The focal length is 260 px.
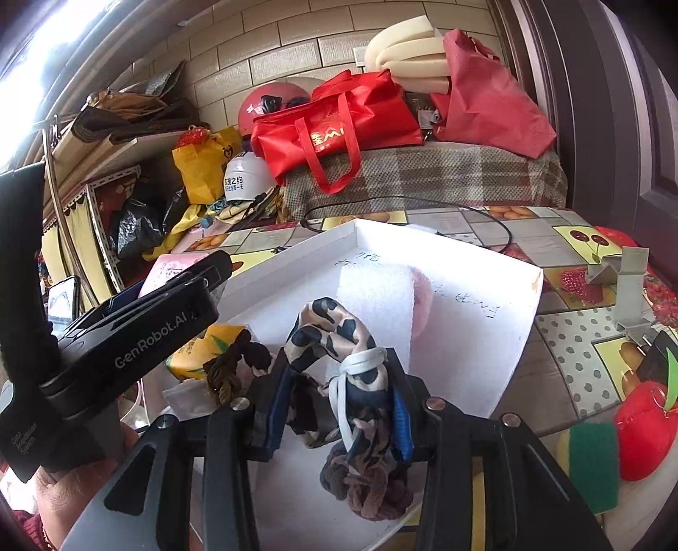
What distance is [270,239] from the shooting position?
1.565 feet

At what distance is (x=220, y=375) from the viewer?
0.494 ft

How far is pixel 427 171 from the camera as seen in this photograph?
0.523m

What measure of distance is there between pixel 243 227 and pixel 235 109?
1.861 feet

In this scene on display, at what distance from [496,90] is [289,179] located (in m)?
0.556

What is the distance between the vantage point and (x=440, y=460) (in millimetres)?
51

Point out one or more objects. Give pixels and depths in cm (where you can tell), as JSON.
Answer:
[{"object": "shallow white cardboard tray", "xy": [445, 254], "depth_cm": 25.4}, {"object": "leopard-print scrunchie", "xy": [339, 360]}]

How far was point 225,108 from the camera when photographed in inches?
30.82

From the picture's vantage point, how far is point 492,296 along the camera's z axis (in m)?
0.221

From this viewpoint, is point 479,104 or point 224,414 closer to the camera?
point 224,414

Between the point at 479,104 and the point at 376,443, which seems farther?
the point at 479,104

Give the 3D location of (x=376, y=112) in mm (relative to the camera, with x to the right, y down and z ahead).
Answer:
(87, -375, 464)

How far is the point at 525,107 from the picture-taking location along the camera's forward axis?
35.4 centimetres

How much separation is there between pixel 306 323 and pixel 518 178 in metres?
0.594

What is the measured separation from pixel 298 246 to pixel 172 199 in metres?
0.722

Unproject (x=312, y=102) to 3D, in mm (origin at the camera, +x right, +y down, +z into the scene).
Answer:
(-55, -427, 494)

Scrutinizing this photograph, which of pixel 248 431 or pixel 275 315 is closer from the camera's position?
pixel 248 431

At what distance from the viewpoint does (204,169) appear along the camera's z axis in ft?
2.241
